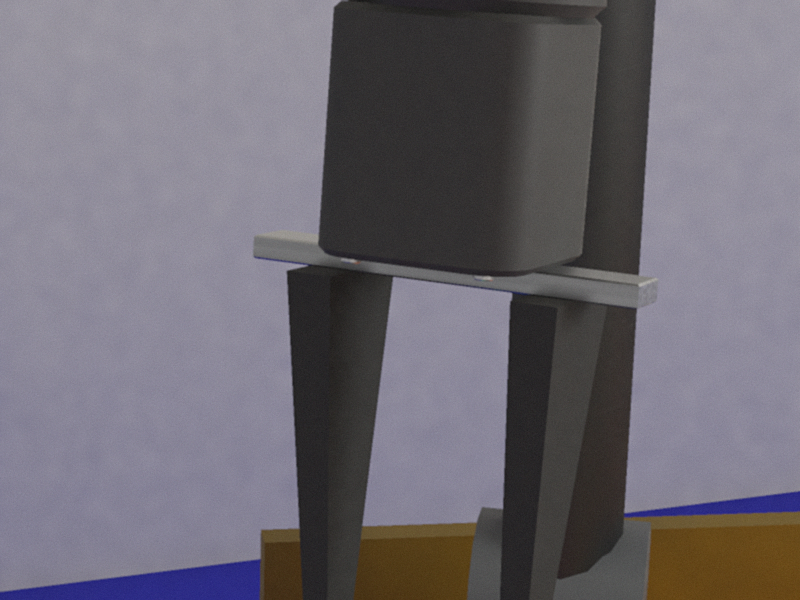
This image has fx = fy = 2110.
Relative to the camera, the surface at (x=22, y=394) sits at a depth of 339 cm.
The surface at (x=65, y=401) lies at roughly 342 cm from the camera.
As for the surface at (x=153, y=546) and the surface at (x=490, y=546), the farther away is the surface at (x=153, y=546).
